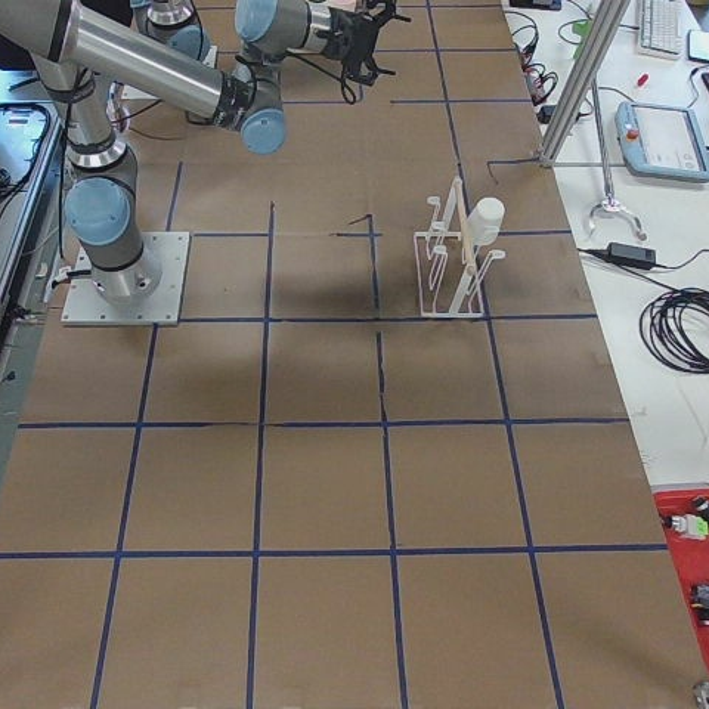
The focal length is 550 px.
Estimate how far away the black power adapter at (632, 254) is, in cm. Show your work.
Real size ≈ 11.6 cm
Opposite edges: (608, 251), (656, 258)
Size in the image = √((656 - 608)² + (258 - 251)²) = 49 px
Depth = focal length × real size / size in the image = 550 × 11.6 / 49 = 130.2 cm
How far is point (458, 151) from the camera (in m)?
1.434
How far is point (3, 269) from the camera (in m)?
2.078
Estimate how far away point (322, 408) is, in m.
1.079
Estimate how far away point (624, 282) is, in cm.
130.9
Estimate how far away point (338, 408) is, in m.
1.079
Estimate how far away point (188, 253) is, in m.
1.260
